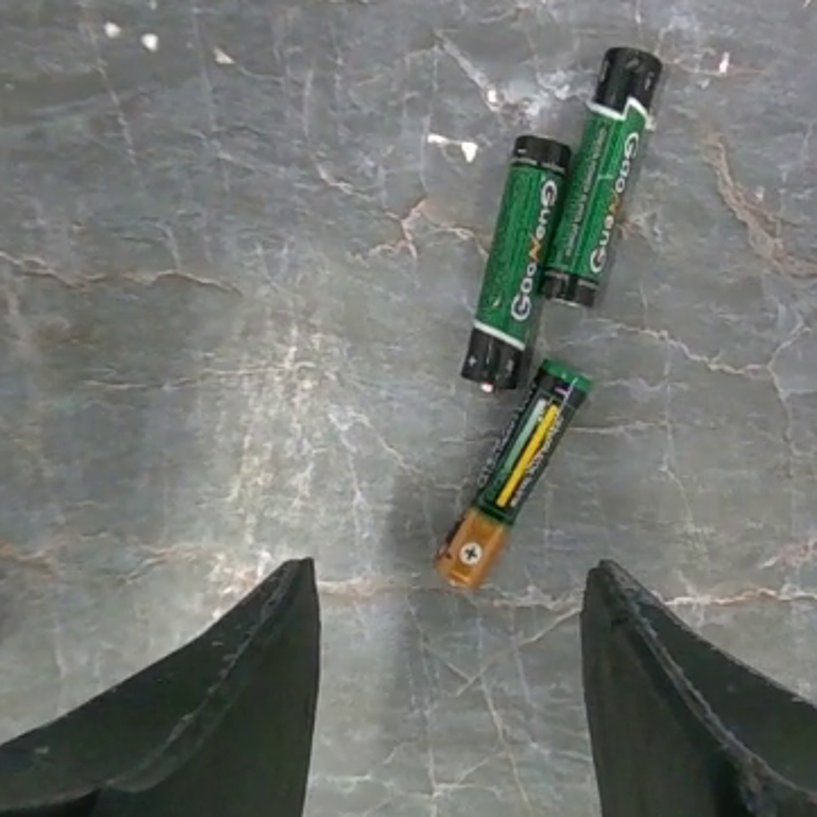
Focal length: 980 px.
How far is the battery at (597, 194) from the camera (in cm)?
15.8
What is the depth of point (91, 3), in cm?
17.5
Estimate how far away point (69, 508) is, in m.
0.19
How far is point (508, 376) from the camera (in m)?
0.17
